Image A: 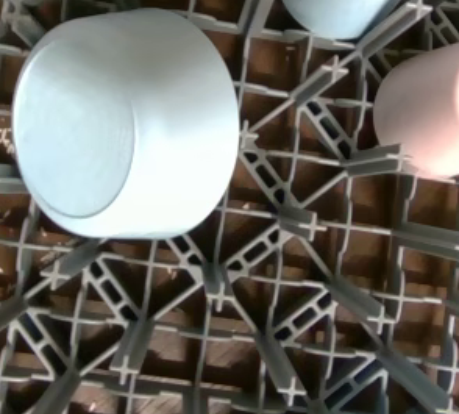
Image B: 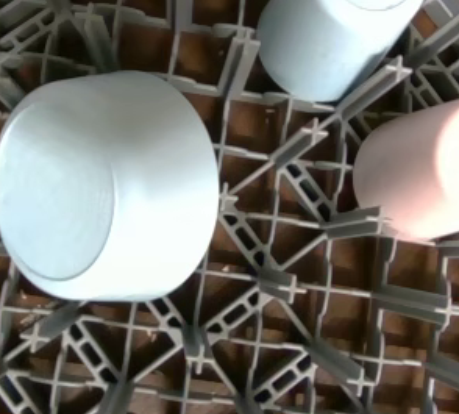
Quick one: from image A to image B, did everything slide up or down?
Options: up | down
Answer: down
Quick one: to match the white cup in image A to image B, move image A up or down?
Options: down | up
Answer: down
